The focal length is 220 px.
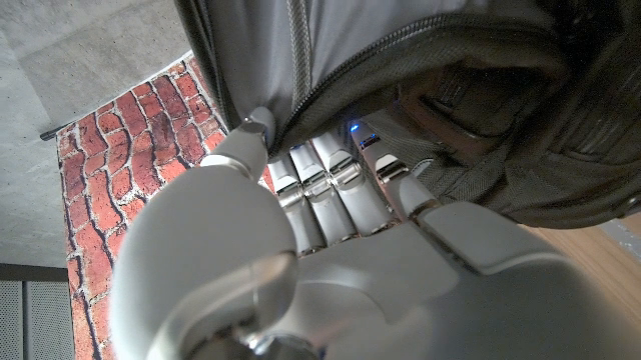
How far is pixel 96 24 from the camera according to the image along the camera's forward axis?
25.95 inches

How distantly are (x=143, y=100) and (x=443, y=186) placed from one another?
97.8cm

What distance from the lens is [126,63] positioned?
0.757 meters

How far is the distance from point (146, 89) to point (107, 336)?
2.367 ft

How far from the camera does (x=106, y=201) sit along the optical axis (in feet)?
1.970

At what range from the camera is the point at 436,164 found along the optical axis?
0.196 metres

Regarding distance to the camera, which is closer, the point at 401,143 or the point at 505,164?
the point at 505,164

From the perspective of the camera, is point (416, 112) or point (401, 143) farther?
point (401, 143)

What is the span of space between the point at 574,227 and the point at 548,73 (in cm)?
19.7

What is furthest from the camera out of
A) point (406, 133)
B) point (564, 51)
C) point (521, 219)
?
point (521, 219)

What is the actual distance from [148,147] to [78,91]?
1.113 feet

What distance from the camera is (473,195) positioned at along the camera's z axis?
0.208 metres

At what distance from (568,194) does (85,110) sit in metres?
1.194

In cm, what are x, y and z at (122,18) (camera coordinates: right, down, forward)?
(-58.6, -46.8, 67.8)

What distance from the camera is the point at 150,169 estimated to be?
607mm

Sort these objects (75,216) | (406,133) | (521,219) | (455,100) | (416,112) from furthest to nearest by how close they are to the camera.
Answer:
1. (75,216)
2. (521,219)
3. (406,133)
4. (416,112)
5. (455,100)

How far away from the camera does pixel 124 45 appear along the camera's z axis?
0.724m

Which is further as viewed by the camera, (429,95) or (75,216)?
(75,216)

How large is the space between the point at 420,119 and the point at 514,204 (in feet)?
0.329

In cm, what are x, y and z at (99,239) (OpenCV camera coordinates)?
(-56.1, 12.9, 58.0)

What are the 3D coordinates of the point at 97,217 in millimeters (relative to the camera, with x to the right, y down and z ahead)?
(-579, 78, 593)

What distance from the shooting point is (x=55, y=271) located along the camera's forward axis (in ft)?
3.923

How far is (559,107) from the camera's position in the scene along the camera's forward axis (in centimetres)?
12.7
